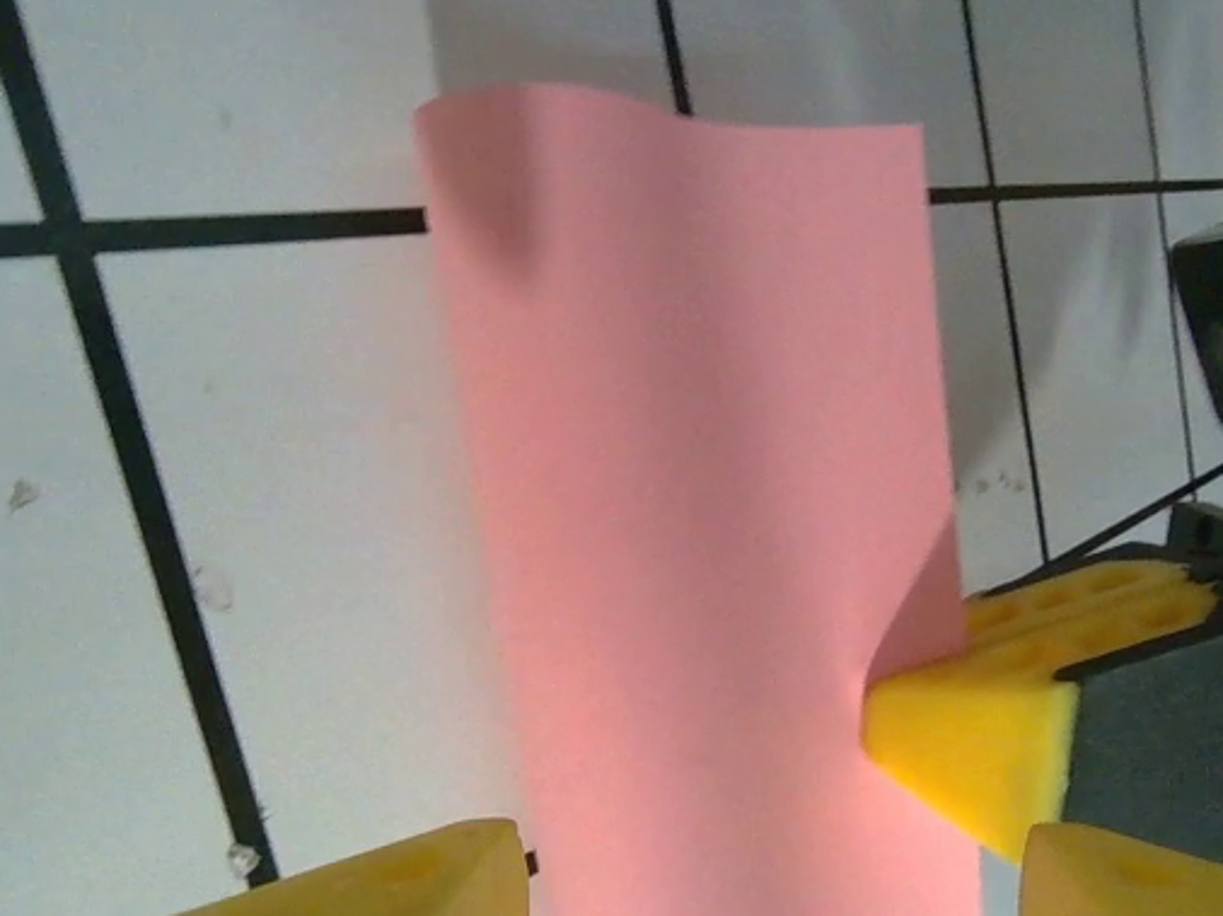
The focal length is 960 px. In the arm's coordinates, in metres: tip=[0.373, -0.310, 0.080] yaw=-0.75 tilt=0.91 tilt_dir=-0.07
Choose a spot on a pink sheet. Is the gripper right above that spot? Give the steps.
Pink sheet: pixel (694, 767)
Where the gripper would land: (445, 768)
Gap right in the image ≈ 0.039 m
Gap up in the image ≈ -0.003 m
Image right, in the arm's axes = (cos(yaw), sin(yaw)) = (cos(-0.75), sin(-0.75)) = (0.732, -0.682)
Image up, in the arm's axes = (-sin(yaw), cos(yaw)) = (0.682, 0.732)
Move = gap right × image right + gap up × image up = 0.039 × (0.732, -0.682) + (-0.003) × (0.682, 0.732) = (0.027, -0.029) m
Goal = tip + move = (0.373, -0.310) + (0.027, -0.029) = (0.400, -0.339) m
Length of the move = √(0.027² + (-0.029)²) = 0.040 m
Lined up (within 0.02 m)? 0.040 ≥ 0.02, so no
